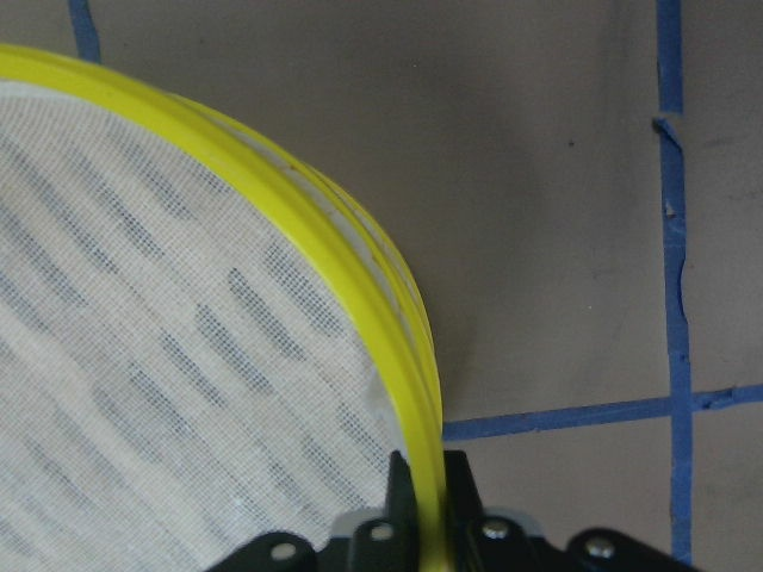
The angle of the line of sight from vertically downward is 12 degrees.
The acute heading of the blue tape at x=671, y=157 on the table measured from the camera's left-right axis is 82 degrees.
